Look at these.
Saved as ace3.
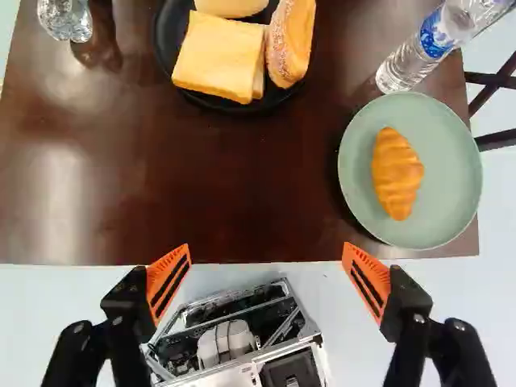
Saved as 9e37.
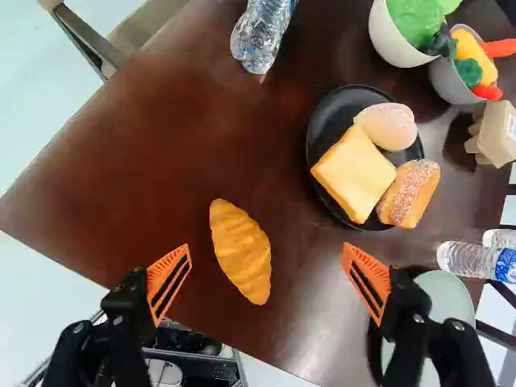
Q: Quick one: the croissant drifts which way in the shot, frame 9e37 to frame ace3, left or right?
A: right
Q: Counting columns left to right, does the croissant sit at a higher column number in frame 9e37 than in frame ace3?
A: no
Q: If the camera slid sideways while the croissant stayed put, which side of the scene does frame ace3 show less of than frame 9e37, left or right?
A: right
